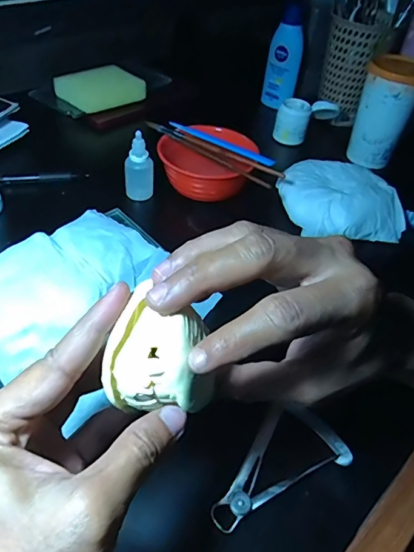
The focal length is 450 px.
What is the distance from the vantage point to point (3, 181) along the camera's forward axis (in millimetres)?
487

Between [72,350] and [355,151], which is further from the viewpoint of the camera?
[355,151]

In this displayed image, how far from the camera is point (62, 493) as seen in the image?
17.6 centimetres

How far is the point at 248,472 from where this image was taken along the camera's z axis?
0.29m

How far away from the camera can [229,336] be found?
19.6 cm

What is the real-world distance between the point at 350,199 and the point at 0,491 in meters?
0.40

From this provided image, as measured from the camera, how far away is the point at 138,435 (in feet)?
0.67

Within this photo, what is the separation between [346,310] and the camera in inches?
7.97

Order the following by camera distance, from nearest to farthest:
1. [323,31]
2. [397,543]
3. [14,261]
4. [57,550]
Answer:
[57,550], [397,543], [14,261], [323,31]

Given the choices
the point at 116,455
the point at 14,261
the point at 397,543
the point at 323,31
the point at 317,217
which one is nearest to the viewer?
the point at 116,455

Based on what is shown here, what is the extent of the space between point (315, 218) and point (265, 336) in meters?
0.29

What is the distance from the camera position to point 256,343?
0.19 m

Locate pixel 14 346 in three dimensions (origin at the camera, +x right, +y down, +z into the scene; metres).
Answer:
(-0.141, 0.051, 0.328)

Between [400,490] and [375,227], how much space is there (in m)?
0.26

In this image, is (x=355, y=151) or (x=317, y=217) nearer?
(x=317, y=217)

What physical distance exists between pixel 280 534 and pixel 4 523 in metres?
0.17

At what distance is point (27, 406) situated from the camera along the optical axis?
19.1cm

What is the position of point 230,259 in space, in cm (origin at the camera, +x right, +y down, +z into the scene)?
(1.0, -0.8, 20.0)

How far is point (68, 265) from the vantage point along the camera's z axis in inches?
14.85

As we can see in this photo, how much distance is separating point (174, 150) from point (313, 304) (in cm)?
34.2

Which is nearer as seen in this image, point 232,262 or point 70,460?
point 232,262

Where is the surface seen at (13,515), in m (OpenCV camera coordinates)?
(-0.072, 0.089, 0.170)

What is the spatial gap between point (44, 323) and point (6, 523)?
0.19 metres
